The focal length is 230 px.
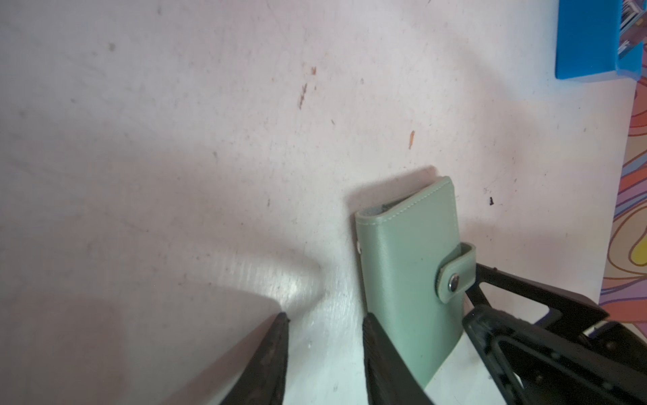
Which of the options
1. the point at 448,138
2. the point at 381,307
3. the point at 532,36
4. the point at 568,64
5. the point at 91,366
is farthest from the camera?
the point at 568,64

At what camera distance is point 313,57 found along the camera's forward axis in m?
0.092

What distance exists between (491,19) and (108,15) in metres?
0.213

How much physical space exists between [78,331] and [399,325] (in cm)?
11.7

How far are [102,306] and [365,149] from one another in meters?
0.109

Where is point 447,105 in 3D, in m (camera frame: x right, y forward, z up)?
(0.075, 0.140, 0.055)

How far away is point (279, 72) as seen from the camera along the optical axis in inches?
3.37

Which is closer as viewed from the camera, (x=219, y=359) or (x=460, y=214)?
(x=219, y=359)

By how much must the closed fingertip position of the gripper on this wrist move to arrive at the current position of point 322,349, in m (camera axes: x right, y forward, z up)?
(-0.001, 0.016, -0.018)

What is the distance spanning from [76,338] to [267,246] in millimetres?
58

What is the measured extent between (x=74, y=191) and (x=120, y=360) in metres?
0.050

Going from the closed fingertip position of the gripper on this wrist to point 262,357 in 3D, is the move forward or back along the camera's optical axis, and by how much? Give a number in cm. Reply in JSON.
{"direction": "back", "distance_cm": 2.5}

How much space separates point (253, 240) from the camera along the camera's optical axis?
0.087m

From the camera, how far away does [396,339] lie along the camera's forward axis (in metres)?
0.108

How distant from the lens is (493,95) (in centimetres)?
16.9

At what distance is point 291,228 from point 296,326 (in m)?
0.042

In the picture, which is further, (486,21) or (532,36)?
(532,36)

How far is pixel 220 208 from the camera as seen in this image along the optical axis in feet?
0.263

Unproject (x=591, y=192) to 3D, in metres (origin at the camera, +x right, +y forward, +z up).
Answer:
(0.421, 0.356, 0.010)

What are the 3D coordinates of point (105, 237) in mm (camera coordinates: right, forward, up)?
(-64, 65, -10)

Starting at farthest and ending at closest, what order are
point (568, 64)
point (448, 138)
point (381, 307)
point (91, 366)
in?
1. point (568, 64)
2. point (448, 138)
3. point (381, 307)
4. point (91, 366)

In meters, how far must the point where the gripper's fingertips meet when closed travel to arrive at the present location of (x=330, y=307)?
0.016

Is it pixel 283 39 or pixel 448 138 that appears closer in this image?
pixel 283 39

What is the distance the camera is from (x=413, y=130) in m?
0.126

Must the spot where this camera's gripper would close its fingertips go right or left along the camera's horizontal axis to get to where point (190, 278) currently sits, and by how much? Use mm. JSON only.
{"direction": "left", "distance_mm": 46}

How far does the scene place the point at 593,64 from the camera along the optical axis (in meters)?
0.204

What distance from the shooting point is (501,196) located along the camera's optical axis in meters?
0.190
